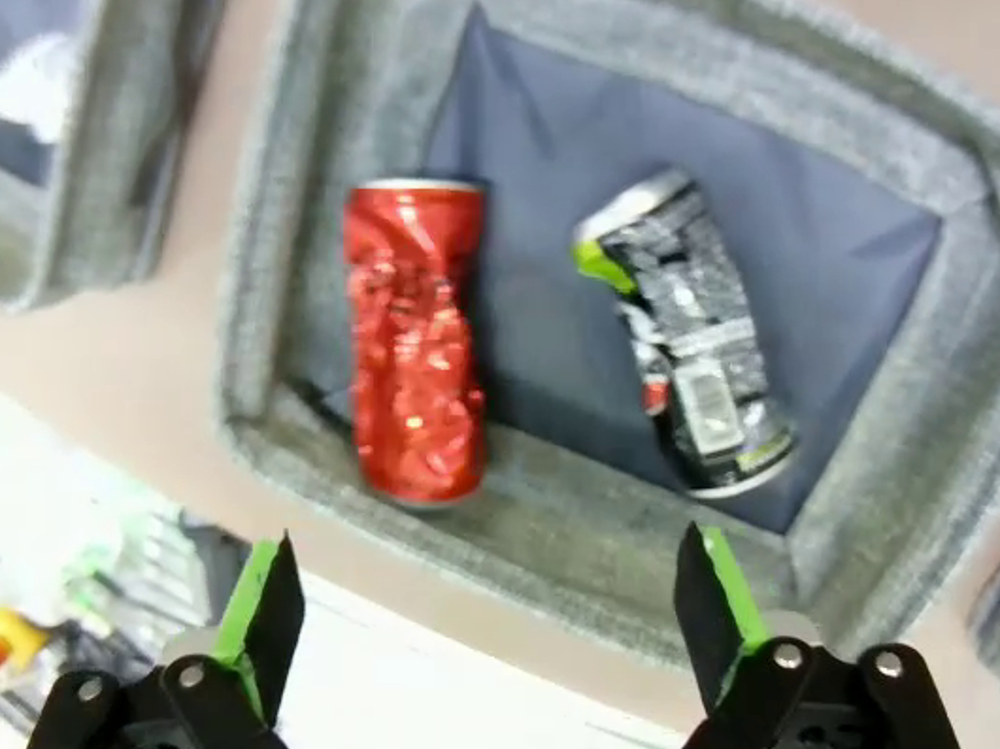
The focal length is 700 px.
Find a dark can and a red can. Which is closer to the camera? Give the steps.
Dark can: pixel (689, 342), depth: about 22.9 cm
Red can: pixel (417, 342), depth: about 25.5 cm
Depths: 22.9 < 25.5
Closer: dark can
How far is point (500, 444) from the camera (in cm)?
30.3
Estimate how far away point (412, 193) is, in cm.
23.5
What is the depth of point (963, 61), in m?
0.199
